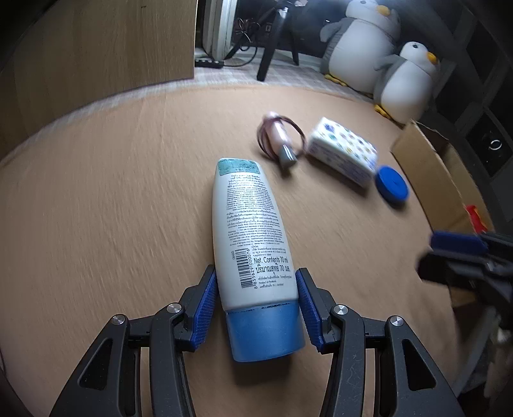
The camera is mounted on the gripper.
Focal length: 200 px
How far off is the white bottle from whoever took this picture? around 10.5 centimeters
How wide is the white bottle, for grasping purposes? around 4.3 centimeters
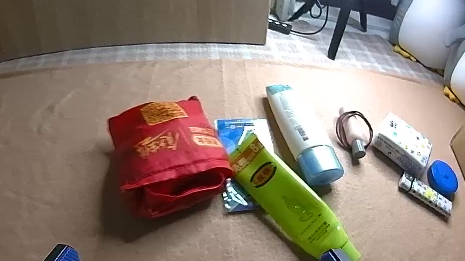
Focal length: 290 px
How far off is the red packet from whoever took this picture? around 24.9 centimeters
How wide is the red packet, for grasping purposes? around 9.7 centimeters
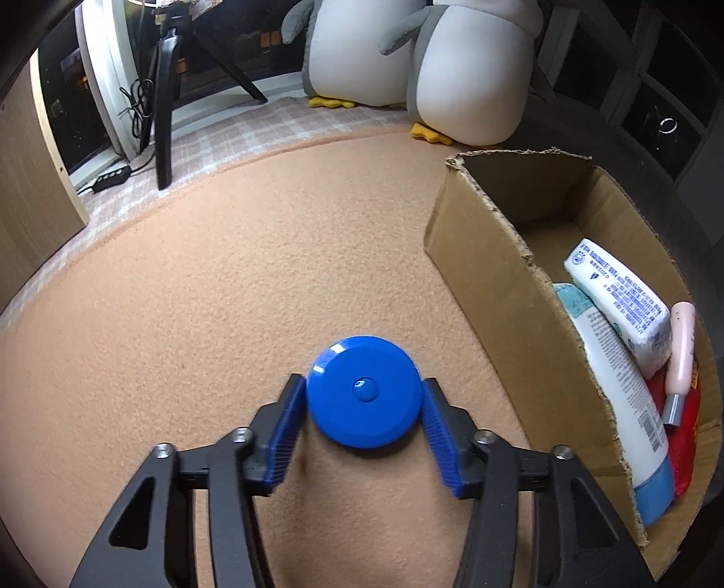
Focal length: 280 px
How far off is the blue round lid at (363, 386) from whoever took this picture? around 11.3 centimeters
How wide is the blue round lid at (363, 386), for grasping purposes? around 4.9 centimeters
